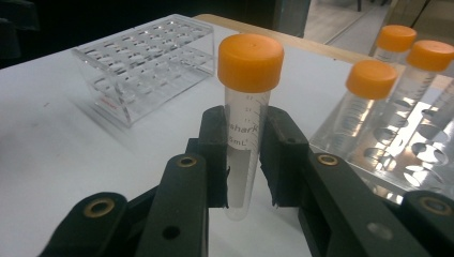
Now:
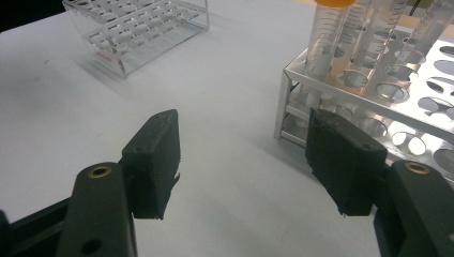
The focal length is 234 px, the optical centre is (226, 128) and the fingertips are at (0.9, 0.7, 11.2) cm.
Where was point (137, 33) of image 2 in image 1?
[144, 81]
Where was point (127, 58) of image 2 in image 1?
[134, 106]
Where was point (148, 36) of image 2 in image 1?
[155, 85]
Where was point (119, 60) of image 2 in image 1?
[124, 108]
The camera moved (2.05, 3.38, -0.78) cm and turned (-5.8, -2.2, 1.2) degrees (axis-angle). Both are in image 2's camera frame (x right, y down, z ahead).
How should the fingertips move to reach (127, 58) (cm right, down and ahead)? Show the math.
Match in image 1: (134, 106)
Lens distortion: small
Without the rotation = (134, 106) rotated by (5.8, 2.2, -1.2) degrees = (142, 84)
Shift in y = 84 - 58 = 26 px
Pixels from centre = 84 - 128 = -44 px
Depth = (focal length · move down - pixels from centre · move ahead) / shift = (234 · 3.38 - (-44) · (-0.78)) / 26 = (790.92 - 34.32) / 26 = 756.6 / 26 = 29.1 cm
Right of the camera = (x - centre x) · depth / focal length = (127 - 226) · 29.1 / 234 = -12.3 cm
Down from the camera = (y - centre y) · depth / focal length = (58 - 128) · 29.1 / 234 = -8.7 cm
From the fingertips = (right, down, depth) - fingertips = (-12.3, -8.7, 29.1) - (0.9, 0.7, 11.2) = (-13.2, -9.4, 17.9) cm
Between the fingers? no
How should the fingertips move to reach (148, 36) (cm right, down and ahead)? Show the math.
Match in image 1: (155, 85)
Lens distortion: small
Without the rotation = (155, 85) rotated by (5.8, 2.2, -1.2) degrees = (162, 62)
Shift in y = 62 - 36 = 26 px
Pixels from centre = 62 - 128 = -66 px
Depth = (focal length · move down - pixels from centre · move ahead) / shift = (234 · 3.38 - (-66) · (-0.78)) / 26 = (790.92 - 51.48) / 26 = 739.44 / 26 = 28.4 cm
Right of the camera = (x - centre x) · depth / focal length = (148 - 226) · 28.4 / 234 = -9.5 cm
Down from the camera = (y - centre y) · depth / focal length = (36 - 128) · 28.4 / 234 = -11.2 cm
From the fingertips = (right, down, depth) - fingertips = (-9.5, -11.2, 28.4) - (0.9, 0.7, 11.2) = (-10.4, -11.9, 17.2) cm
Between the fingers? no
